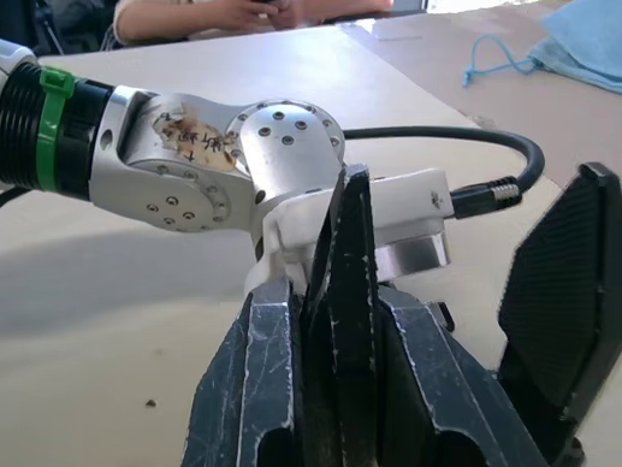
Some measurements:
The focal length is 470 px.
From where this photo was taken, how far away is the point at (472, 213)? A rough figure will do. -> approximately 15 centimeters
Can you tell me which is farther away, the point at (397, 331) or the seated person @ (196, 13)? -> the seated person @ (196, 13)
Need depth of the point at (237, 152) from the camera. A rough figure will do. -> approximately 22 centimeters
Who is nearer to the camera, the point at (580, 72) or the point at (350, 305)? -> the point at (350, 305)
How far into the scene is the point at (200, 146), counting from the camera? A rough figure will do. -> approximately 22 centimeters
Distance, the point at (350, 305) to the seated person @ (196, 13)? A rough figure will do. -> approximately 99 centimeters
For this image, determine the depth of the point at (502, 183). A rough figure will do. -> approximately 15 centimeters
